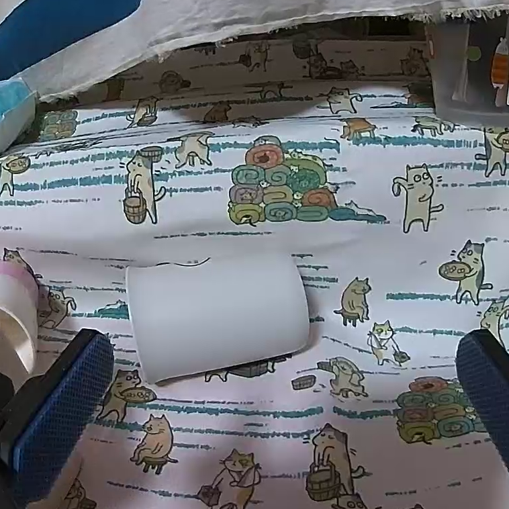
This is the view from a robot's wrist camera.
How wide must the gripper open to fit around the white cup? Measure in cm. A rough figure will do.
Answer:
8 cm.
